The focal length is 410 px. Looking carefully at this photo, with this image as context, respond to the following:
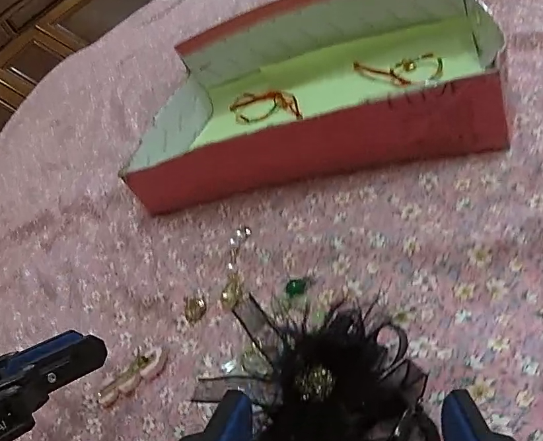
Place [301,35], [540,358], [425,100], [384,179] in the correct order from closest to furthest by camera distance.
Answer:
1. [540,358]
2. [425,100]
3. [384,179]
4. [301,35]

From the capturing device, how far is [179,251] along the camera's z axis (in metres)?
0.285

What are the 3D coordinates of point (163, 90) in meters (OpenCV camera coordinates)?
(-0.152, -0.181, 0.528)

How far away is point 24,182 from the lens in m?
0.605

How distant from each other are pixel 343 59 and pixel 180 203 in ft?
0.598

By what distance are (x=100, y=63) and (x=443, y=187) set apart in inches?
31.51

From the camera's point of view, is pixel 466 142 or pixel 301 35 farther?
pixel 301 35

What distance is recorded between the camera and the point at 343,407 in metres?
0.127

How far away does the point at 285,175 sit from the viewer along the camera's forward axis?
25.8 centimetres

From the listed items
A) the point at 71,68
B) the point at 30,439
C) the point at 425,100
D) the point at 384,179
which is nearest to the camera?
the point at 425,100

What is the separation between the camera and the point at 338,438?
0.405ft

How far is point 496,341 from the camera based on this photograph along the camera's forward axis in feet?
0.453

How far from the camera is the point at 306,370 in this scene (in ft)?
0.449

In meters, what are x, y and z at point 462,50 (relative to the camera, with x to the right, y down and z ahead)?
(0.143, -0.143, 0.281)

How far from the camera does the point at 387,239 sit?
0.644 ft

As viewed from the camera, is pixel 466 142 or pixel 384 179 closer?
pixel 466 142

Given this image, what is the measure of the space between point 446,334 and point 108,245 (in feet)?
0.943

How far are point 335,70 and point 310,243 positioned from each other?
18.8cm

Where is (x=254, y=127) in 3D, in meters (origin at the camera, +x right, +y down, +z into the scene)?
(-0.016, -0.080, 0.345)

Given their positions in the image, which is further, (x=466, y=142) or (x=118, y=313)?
(x=118, y=313)

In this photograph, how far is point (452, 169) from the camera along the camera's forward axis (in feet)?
0.683

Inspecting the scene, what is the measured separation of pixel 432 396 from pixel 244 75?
1.074ft

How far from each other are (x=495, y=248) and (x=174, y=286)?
19.5 cm
